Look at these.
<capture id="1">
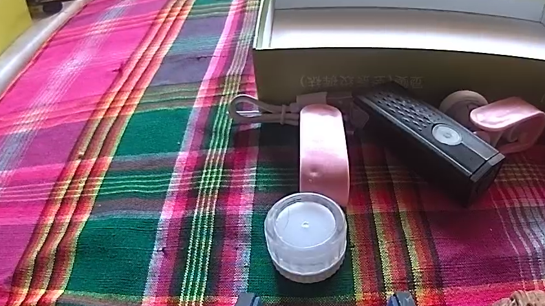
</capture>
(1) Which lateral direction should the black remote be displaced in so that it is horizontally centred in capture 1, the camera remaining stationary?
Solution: Left
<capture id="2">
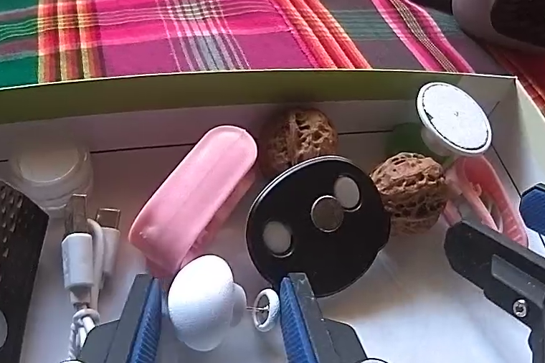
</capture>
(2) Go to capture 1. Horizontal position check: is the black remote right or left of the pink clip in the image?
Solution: Right
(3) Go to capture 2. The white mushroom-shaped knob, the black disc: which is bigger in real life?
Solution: The black disc
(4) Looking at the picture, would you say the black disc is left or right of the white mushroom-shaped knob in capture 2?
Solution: Right
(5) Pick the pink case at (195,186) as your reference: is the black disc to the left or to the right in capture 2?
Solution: Right
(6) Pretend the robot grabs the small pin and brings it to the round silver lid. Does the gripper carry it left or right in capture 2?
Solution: Right
